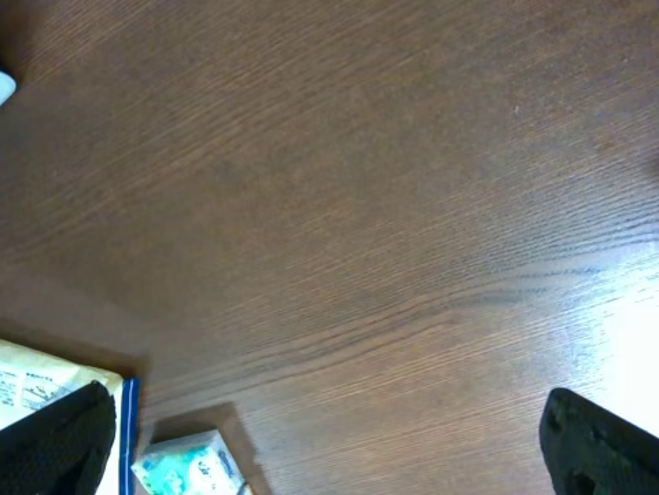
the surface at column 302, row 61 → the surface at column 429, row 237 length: 139 mm
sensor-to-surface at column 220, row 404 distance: 357 mm
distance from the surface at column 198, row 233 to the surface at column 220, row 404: 142 mm
